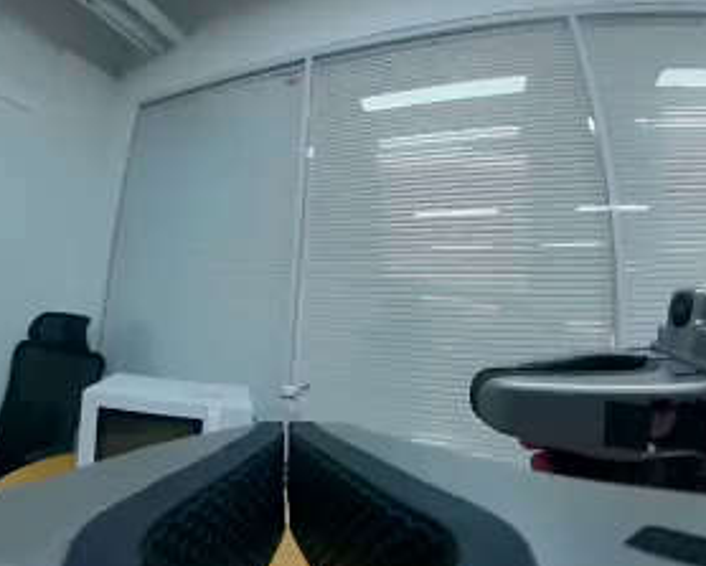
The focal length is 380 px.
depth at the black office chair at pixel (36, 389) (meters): 1.4
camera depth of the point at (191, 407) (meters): 0.9
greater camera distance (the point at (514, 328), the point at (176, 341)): point at (176, 341)
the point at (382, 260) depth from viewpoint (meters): 1.4
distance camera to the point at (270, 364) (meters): 1.5
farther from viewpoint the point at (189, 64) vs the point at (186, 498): point at (189, 64)
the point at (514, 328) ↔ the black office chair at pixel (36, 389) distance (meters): 1.9
